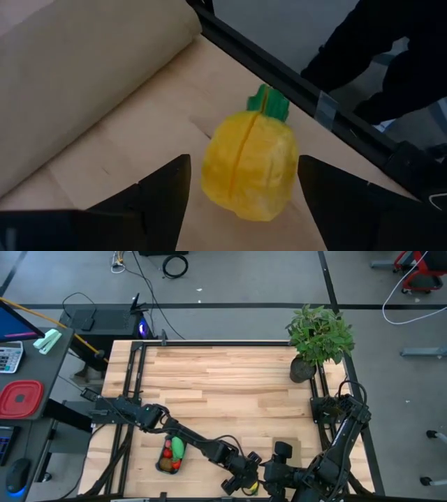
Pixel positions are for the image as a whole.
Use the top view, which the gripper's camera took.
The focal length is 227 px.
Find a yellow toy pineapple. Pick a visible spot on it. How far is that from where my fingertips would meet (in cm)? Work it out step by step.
Where the fingertips would meet: at (246, 167), depth: about 11.0 cm
Yellow toy pineapple: at (249, 167), depth: about 10.3 cm
Forward = object depth - fingertip depth = 10.3 - 11.0 = -0.7 cm
Right of the fingertips: about 0.1 cm
Down from the fingertips: about -0.1 cm
Total distance = sqrt(forward^2 + right^2 + down^2) = sqrt((-0.7)^2 + 0.1^2 + (-0.1)^2) = 0.7 cm
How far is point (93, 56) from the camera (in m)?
0.170
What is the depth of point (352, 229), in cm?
6.9
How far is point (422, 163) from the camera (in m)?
0.125
